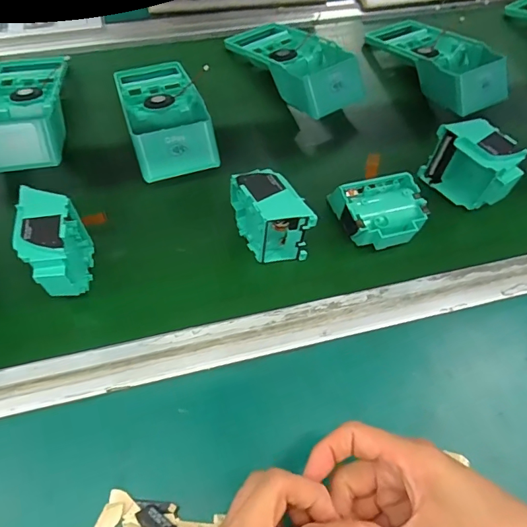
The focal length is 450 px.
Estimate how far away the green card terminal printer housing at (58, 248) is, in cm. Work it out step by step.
Edge pixels: (52, 192), (52, 296)
Real size ≈ 8.9 cm
Size in the image = 296 − 192 = 104 px
Distance from the camera = focal length × real size ÷ size in the image = 450 × 8.9 ÷ 104 = 38.5 cm
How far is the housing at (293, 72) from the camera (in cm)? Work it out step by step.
Edge pixels: (225, 39), (363, 96)
Real size ≈ 18.1 cm
Size in the image = √((363 − 225)² + (96 − 39)²) = 149 px
Distance from the camera = focal length × real size ÷ size in the image = 450 × 18.1 ÷ 149 = 54.7 cm
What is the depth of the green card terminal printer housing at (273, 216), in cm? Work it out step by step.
Edge pixels: (269, 169), (269, 263)
Real size ≈ 8.6 cm
Size in the image = 263 − 169 = 94 px
Distance from the camera = focal length × real size ÷ size in the image = 450 × 8.6 ÷ 94 = 41.2 cm
